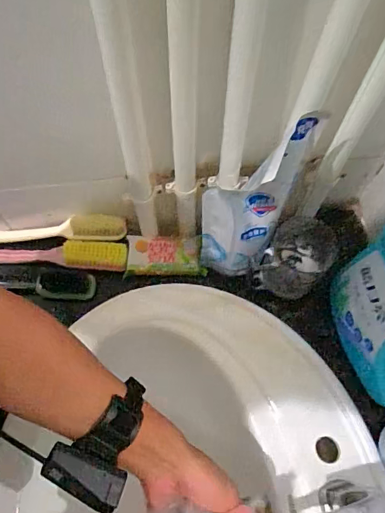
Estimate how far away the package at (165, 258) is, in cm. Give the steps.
Opposite edges: (125, 269), (206, 271)
Real size ≈ 11.4 cm
Apparent size = √((206 - 125)² + (271 - 269)²) = 81 px
Focal length ≈ 410 px
Depth = focal length · real size / apparent size = 410 · 11.4 / 81 = 57.7 cm
